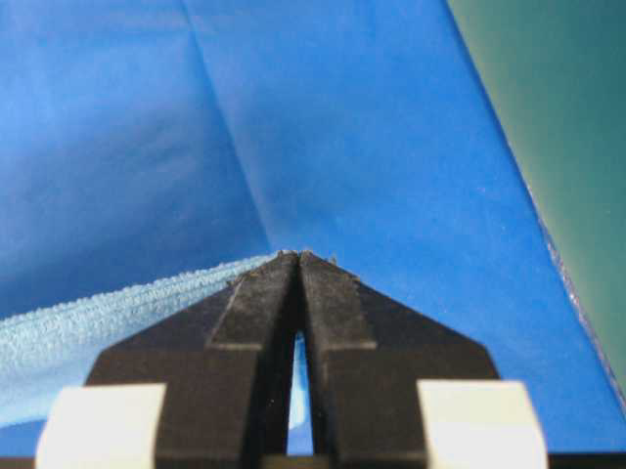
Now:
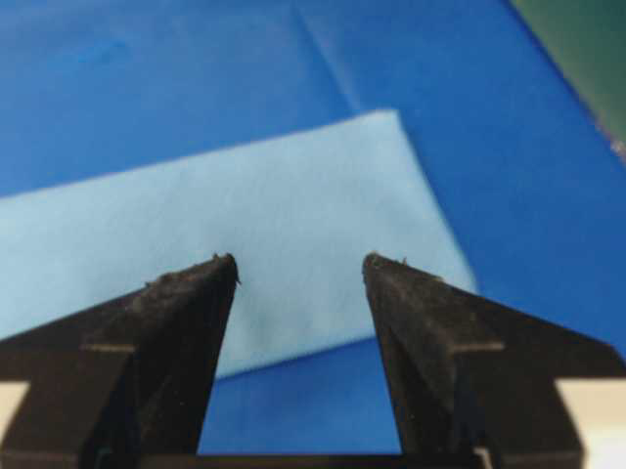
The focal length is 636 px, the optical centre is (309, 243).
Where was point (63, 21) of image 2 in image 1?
out of view
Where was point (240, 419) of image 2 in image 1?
out of view
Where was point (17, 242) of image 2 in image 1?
out of view
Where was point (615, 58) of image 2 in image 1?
[537, 128]
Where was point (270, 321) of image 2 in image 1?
out of view
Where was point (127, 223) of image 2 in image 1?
out of view
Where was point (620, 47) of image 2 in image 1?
[545, 111]
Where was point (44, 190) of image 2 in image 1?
out of view
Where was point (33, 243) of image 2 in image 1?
out of view
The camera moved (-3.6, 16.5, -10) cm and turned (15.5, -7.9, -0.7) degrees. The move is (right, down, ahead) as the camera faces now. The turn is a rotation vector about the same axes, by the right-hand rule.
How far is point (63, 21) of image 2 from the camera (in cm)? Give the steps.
Same point in image 1: out of view, so can't triangulate
Depth by eye ≈ 46.6 cm
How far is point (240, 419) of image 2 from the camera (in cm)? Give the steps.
Same point in image 1: out of view, so can't triangulate
Depth by eye ≈ 32.5 cm
